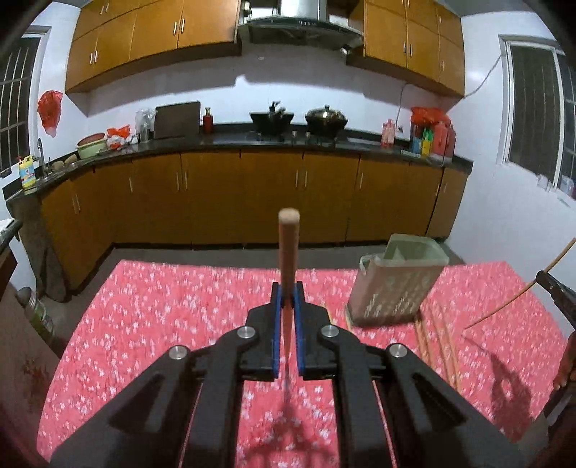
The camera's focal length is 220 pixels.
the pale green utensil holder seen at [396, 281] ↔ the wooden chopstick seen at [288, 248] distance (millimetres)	253
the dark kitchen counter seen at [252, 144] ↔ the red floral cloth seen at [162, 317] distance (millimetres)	1130
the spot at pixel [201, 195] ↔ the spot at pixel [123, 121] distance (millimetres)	1258
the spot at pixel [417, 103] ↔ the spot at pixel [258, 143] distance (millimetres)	1697
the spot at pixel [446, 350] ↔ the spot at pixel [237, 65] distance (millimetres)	2049
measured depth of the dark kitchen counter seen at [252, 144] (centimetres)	122.3
